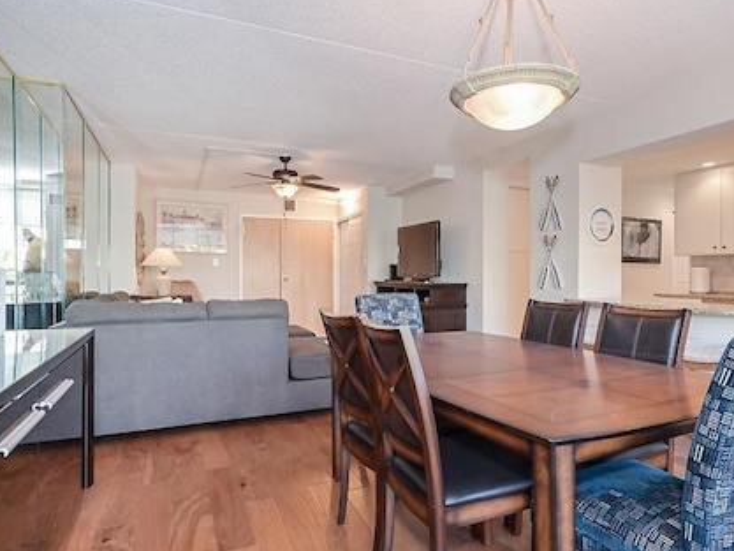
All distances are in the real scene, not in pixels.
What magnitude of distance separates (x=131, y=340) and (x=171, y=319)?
258mm

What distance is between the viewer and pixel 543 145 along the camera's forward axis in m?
4.53

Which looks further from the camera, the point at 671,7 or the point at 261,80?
the point at 261,80

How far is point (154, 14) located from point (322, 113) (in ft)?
5.45

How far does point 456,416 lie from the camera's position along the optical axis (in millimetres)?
1391

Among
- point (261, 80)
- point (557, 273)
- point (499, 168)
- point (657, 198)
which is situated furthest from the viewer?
point (657, 198)

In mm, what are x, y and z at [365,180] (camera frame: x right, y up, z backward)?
(10, 1324, -6925)

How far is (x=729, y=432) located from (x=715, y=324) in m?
2.64

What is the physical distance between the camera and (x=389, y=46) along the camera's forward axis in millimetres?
2905

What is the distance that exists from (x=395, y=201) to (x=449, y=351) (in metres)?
5.47

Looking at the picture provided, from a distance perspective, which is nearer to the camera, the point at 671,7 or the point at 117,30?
the point at 671,7

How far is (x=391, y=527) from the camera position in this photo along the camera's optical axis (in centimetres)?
167

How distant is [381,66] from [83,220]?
11.0ft

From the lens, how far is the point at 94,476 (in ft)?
8.61

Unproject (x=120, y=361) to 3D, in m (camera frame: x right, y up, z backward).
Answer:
(-1.50, -0.54, -3.19)

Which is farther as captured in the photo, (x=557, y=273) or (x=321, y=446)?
(x=557, y=273)

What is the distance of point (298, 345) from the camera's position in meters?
3.87

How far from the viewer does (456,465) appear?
1493 mm

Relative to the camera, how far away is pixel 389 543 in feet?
5.46

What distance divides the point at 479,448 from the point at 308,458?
1.44m

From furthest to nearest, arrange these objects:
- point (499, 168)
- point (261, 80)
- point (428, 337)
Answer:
point (499, 168), point (261, 80), point (428, 337)

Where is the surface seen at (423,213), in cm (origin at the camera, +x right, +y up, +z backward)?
(82, 86, -685)

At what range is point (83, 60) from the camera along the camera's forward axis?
329cm
